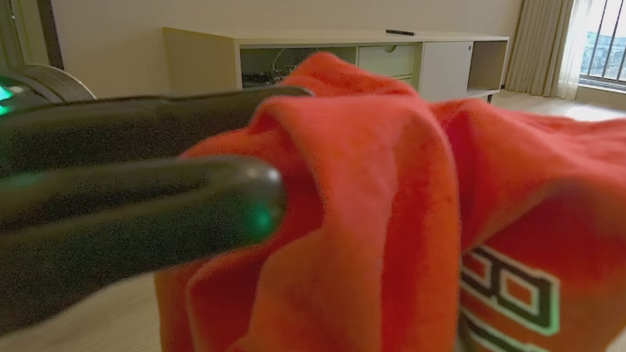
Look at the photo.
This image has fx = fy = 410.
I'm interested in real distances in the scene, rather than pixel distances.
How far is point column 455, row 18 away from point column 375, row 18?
Roughly 0.77 metres.

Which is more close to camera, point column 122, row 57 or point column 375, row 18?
Going with point column 122, row 57.

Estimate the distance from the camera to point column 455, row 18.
Estimated at 2.49 metres.

